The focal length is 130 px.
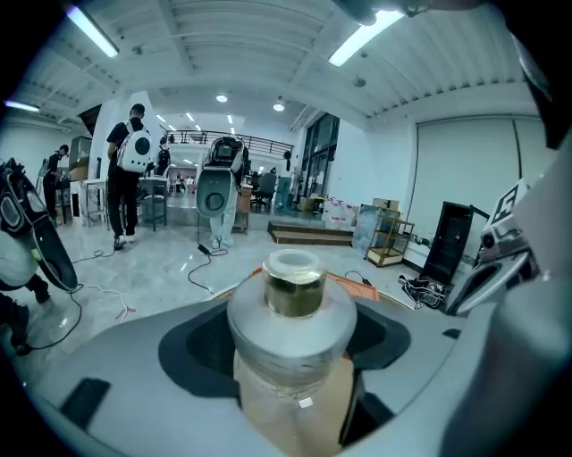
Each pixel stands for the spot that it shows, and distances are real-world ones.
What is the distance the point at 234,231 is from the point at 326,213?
189.8cm

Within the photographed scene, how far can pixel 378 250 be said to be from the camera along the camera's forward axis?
184.8 cm

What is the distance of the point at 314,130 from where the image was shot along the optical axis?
17.859 ft

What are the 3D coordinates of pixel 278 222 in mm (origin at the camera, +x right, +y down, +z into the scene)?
(-168, -119, 2503)

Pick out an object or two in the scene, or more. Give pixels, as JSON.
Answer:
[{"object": "jar", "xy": [292, 308]}]

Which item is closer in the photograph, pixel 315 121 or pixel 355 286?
pixel 355 286

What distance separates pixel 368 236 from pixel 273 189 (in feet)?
6.43

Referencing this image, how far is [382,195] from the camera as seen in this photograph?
2248mm

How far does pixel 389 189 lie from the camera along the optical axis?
2.11 m

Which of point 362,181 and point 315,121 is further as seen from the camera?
point 315,121

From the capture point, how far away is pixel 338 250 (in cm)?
206.1

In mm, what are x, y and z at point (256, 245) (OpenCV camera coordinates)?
(-419, 214, 1774)

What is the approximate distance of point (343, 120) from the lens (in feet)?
10.48

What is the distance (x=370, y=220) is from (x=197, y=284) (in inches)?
92.15

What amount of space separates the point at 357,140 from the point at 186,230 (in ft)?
13.49

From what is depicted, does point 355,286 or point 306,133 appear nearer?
point 355,286

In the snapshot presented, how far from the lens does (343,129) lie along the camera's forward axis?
3259 millimetres

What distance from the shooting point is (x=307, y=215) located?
3.34 meters
